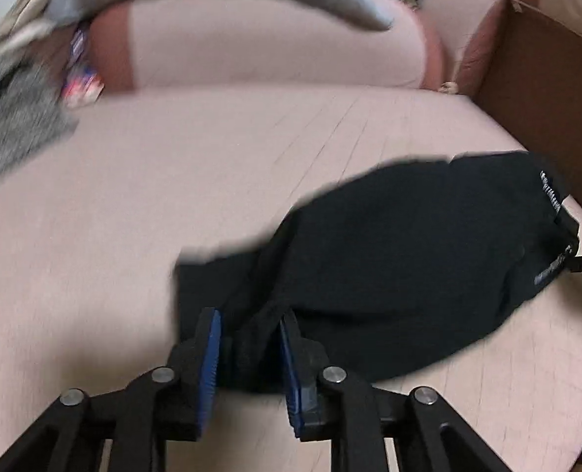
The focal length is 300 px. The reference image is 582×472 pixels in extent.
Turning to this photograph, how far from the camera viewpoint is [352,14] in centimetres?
48.3

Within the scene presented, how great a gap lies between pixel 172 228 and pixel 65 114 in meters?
0.305

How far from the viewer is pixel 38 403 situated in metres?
0.120

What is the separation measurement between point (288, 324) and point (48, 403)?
168 millimetres

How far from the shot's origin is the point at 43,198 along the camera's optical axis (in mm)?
238

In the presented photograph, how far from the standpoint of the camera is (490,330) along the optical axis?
0.639 feet

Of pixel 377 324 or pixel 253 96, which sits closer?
pixel 377 324

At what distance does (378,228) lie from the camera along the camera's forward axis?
200 millimetres

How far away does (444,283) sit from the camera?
0.197 m

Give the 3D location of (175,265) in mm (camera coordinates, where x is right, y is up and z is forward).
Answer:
(-86, -23, 214)

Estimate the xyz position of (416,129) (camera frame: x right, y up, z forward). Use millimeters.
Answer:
(205, 168, 434)

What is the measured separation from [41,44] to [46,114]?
0.488 ft

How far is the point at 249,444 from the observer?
0.458 feet

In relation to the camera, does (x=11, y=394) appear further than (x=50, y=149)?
No

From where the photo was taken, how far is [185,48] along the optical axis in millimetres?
429

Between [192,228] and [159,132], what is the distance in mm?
179

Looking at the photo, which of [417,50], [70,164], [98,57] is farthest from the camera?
[417,50]

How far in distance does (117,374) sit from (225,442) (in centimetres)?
7.9

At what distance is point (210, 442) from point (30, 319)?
0.527 ft

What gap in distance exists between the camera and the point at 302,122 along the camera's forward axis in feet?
1.283

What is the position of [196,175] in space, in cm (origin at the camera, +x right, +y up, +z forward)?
(-9.4, 6.1, 28.8)

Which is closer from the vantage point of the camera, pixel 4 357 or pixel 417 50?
pixel 4 357

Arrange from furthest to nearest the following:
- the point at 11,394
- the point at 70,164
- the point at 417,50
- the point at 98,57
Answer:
the point at 417,50 > the point at 98,57 > the point at 70,164 > the point at 11,394
